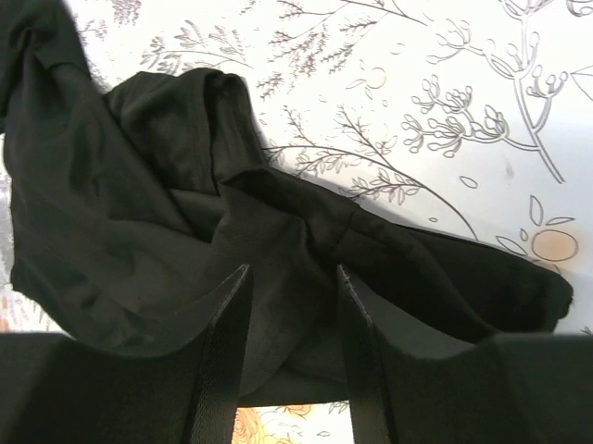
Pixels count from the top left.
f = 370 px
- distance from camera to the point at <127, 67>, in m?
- 0.266 m
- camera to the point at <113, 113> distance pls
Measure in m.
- 0.254 m
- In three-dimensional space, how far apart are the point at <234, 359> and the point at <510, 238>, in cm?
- 10.4 cm
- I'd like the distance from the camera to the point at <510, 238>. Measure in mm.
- 130 mm
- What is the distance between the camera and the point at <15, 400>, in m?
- 0.030 m
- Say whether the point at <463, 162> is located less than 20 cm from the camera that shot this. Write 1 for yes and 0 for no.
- 1
